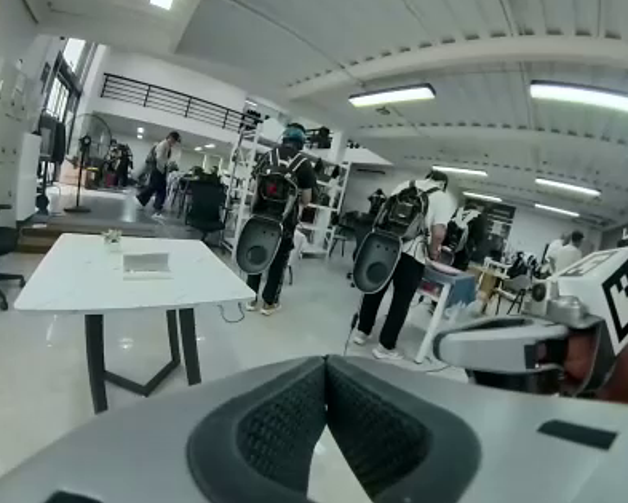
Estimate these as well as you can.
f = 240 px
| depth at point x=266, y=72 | 3192 mm |
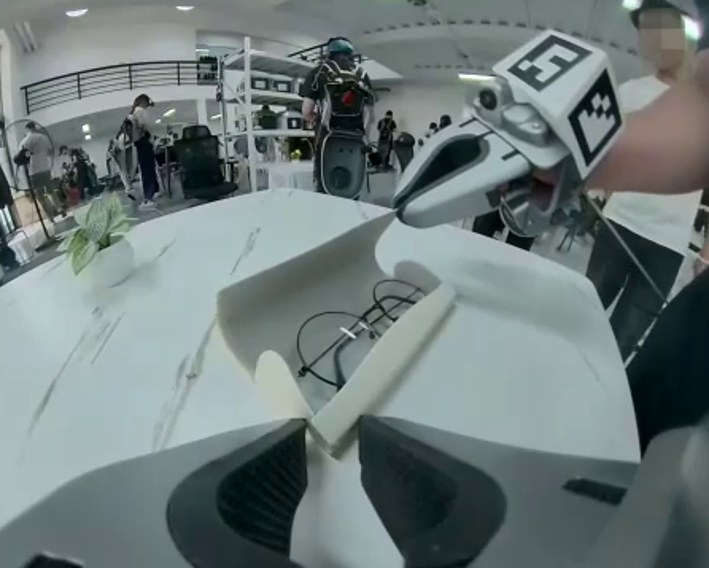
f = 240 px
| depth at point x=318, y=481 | 85 mm |
